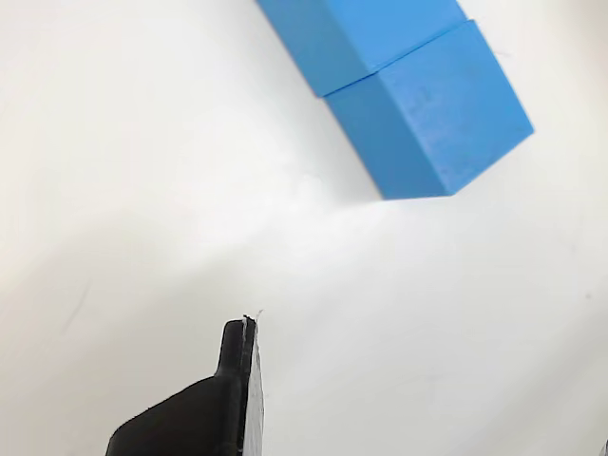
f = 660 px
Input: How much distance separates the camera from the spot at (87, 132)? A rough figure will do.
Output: About 24 centimeters
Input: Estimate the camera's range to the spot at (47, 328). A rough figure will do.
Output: About 23 centimeters
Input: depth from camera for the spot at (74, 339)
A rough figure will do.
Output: About 23 centimeters
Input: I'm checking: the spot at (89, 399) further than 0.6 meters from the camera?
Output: No
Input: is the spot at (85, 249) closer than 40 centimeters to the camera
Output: Yes
